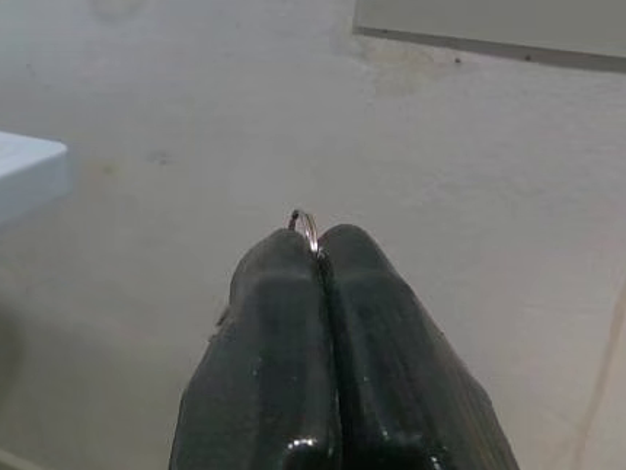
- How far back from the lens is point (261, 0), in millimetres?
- About 502 millimetres.
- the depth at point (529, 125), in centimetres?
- About 47.7 centimetres.
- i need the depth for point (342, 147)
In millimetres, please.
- About 533 millimetres.
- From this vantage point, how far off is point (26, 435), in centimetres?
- About 85.2 centimetres.
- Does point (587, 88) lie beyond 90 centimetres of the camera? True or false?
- False.
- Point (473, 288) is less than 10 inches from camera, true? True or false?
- False.
